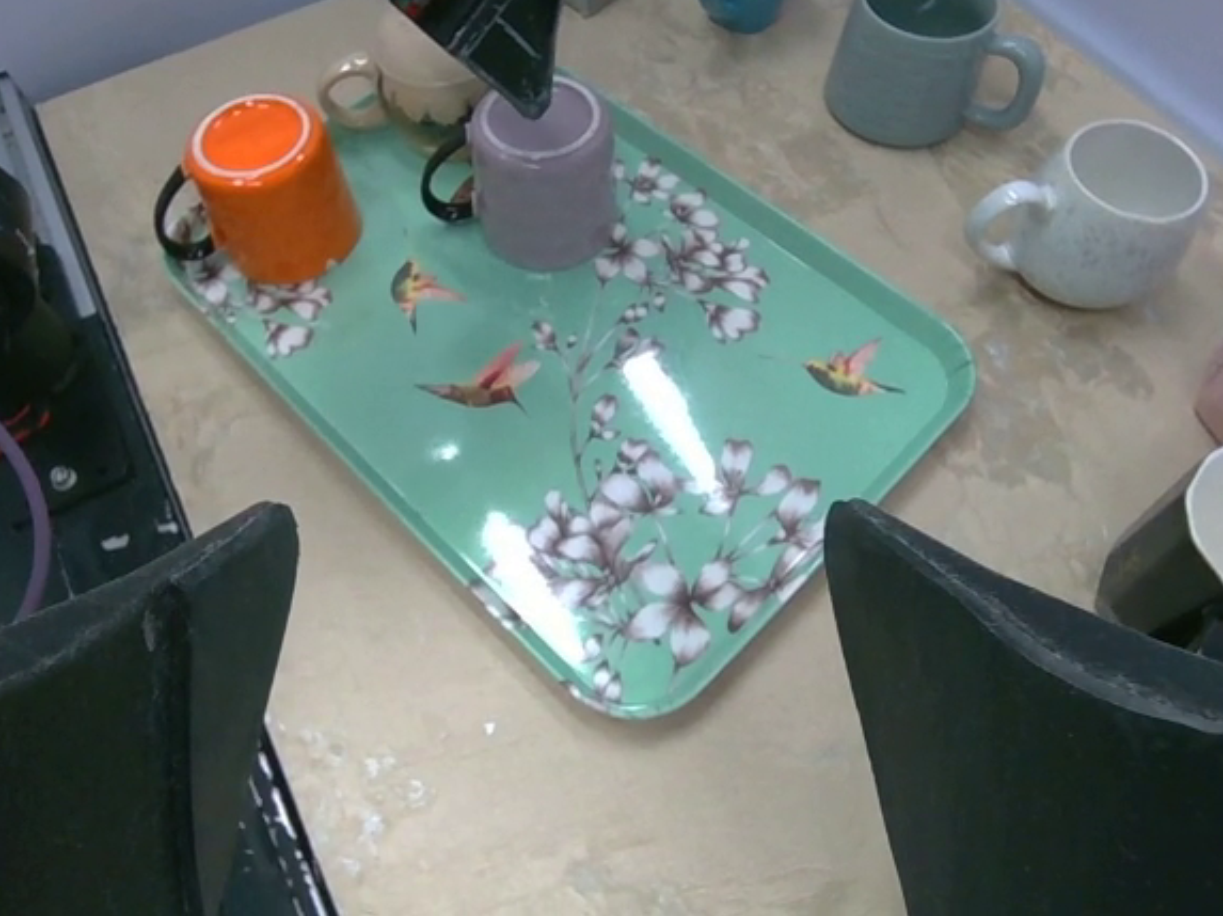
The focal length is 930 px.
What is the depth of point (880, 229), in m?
0.604
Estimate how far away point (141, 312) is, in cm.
58.9
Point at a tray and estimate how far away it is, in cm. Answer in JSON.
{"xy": [611, 419], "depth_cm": 53.3}
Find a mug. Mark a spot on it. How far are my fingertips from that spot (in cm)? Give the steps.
Where the fingertips would meet: at (560, 517), depth ≈ 15.0 cm
Mug: at (1115, 195), depth ≈ 54.3 cm
Ahead = object depth − fingertip depth = 54.3 − 15.0 = 39.3 cm
Right of the fingertips ≈ 32.3 cm
Down from the fingertips ≈ -15.0 cm
Total distance = √(ahead² + right² + down²) = √(39.3² + 32.3² + (-15.0)²) = 53.0 cm
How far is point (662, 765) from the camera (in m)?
0.442
